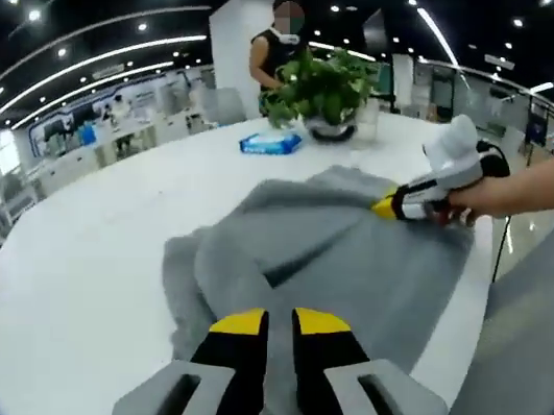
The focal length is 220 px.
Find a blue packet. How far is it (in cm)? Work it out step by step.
Location: (268, 142)
Opposite edges: (239, 142), (300, 142)
Apparent span = 300 - 239 = 61 px
Real span ≈ 18.1 cm
Depth = focal length · real span / apparent span = 220 · 18.1 / 61 = 65.3 cm
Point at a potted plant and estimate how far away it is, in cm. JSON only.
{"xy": [324, 84], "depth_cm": 54.5}
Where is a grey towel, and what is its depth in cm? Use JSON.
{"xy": [351, 254], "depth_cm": 25.2}
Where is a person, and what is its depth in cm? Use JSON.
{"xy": [283, 48], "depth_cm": 130.1}
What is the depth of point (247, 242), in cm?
27.2
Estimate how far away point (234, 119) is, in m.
2.212
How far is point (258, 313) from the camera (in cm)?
10.7
